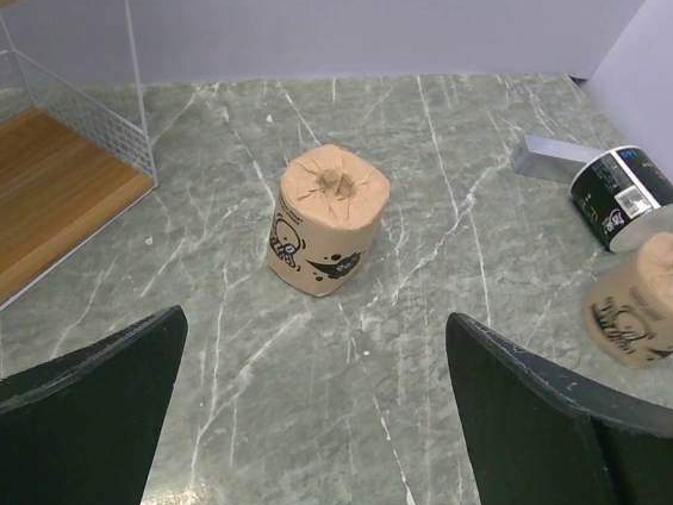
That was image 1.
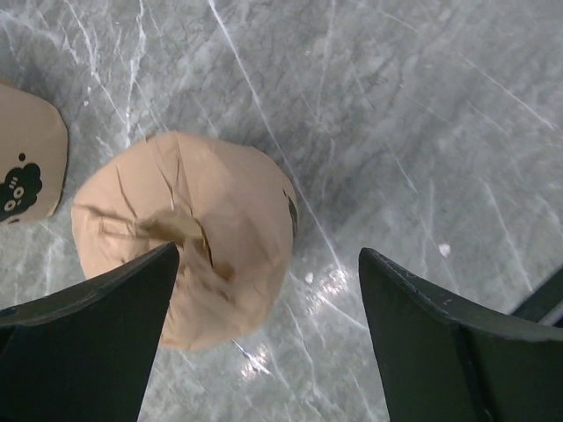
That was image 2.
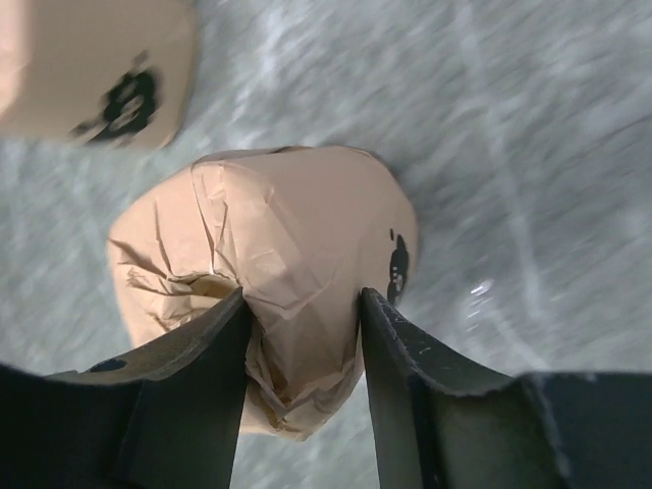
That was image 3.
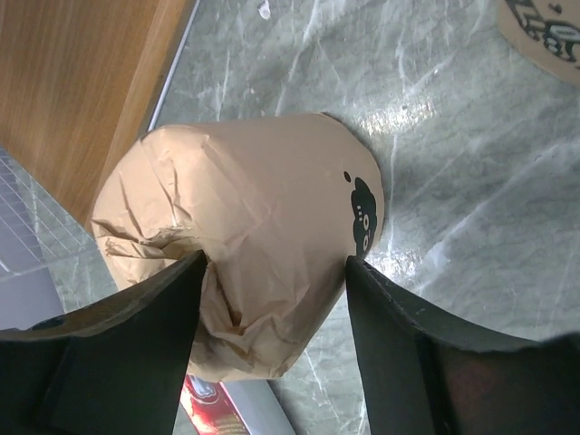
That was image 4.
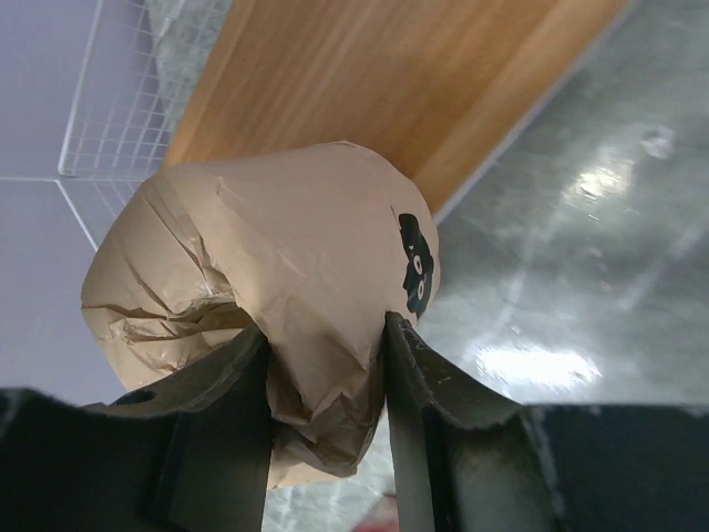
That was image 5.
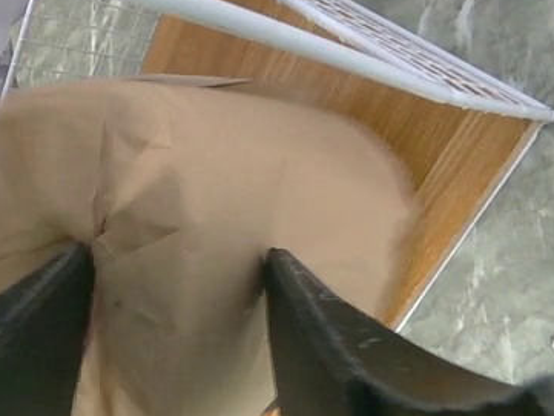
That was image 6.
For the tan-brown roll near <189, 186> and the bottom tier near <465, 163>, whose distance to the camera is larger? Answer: The bottom tier.
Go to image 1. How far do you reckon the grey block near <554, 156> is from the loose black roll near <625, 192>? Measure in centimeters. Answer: 11.3 cm.
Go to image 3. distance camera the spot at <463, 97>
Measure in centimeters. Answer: 20.8 cm.
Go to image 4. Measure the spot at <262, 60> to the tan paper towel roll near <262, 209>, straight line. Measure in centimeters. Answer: 14.4 cm.
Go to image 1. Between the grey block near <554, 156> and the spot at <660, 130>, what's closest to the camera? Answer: The grey block near <554, 156>.
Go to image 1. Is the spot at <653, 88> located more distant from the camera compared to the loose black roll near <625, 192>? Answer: Yes.
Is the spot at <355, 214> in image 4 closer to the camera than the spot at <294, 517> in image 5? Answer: Yes.
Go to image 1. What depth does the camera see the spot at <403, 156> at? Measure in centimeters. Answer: 65.7 cm.
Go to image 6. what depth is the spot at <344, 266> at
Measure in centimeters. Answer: 18.2 cm.
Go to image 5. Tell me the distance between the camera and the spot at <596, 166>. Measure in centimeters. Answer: 18.4 cm.
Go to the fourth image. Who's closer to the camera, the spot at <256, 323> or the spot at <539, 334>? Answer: The spot at <256, 323>.
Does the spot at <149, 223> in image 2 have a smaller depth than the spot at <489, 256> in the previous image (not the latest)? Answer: Yes.
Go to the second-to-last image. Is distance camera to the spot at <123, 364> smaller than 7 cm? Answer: No.
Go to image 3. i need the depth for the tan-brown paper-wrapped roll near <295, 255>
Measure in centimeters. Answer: 12.4 cm.
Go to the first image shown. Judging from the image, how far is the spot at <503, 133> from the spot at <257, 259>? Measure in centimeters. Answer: 45.9 cm.
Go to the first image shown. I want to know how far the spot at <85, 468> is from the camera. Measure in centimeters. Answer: 8.9 cm.
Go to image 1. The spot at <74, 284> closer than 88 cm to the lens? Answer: Yes.
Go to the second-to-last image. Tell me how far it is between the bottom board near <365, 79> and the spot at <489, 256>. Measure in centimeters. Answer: 11.2 cm.
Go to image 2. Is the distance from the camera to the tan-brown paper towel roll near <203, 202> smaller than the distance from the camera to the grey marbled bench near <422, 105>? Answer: Yes.
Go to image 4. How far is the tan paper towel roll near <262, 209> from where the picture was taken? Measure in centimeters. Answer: 12.0 cm.
